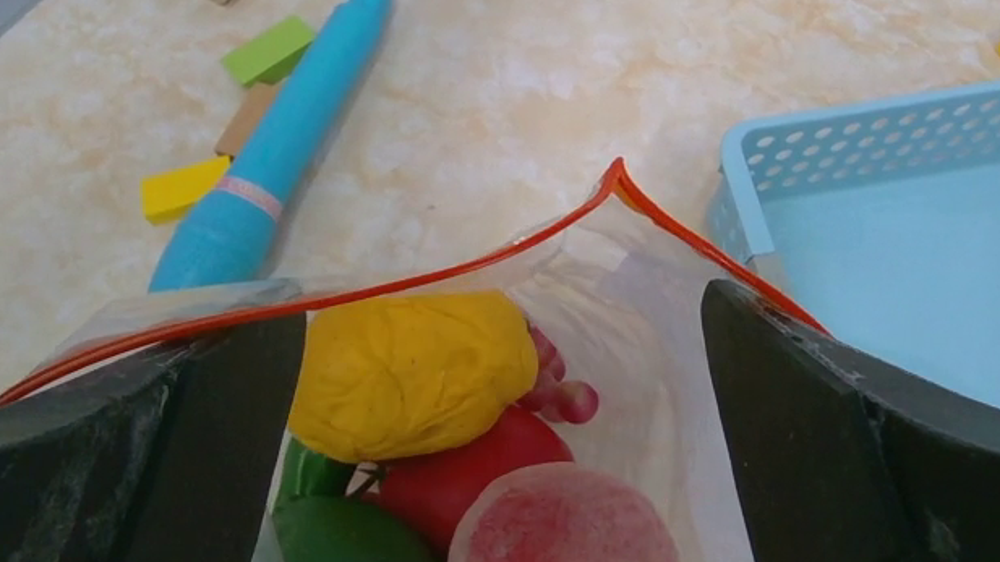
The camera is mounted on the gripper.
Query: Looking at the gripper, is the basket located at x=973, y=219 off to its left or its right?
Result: Right.
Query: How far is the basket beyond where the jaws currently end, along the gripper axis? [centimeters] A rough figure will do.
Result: Roughly 16 cm.
